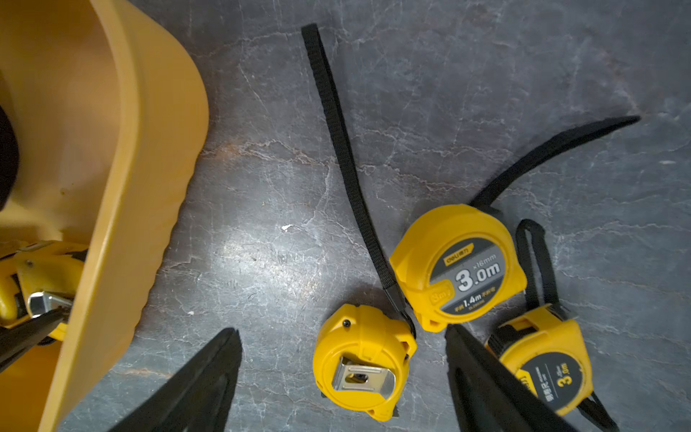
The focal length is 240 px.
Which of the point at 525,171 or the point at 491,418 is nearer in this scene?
the point at 491,418

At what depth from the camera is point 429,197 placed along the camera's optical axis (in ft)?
0.478

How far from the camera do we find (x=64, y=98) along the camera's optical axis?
0.139 meters

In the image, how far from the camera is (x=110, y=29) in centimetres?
7.5

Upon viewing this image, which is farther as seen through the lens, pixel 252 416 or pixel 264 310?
pixel 252 416

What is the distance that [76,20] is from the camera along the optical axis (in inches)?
5.10

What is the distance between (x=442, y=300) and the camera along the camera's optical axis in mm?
122

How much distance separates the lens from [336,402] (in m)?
0.151

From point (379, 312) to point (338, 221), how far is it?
60 millimetres

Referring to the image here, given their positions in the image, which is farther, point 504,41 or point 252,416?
point 252,416

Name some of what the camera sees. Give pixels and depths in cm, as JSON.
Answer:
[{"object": "clip-up tape measure", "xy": [363, 370], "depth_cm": 14.0}]

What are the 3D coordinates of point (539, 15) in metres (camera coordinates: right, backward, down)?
(0.102, -0.123, -0.092)

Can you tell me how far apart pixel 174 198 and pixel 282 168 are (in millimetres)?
62

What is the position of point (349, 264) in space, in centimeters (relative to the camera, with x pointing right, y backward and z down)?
(0.6, -15.9, 3.4)

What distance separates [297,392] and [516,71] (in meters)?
0.242

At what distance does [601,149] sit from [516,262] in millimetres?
80

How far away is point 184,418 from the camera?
65mm

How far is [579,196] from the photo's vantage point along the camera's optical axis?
5.58 inches
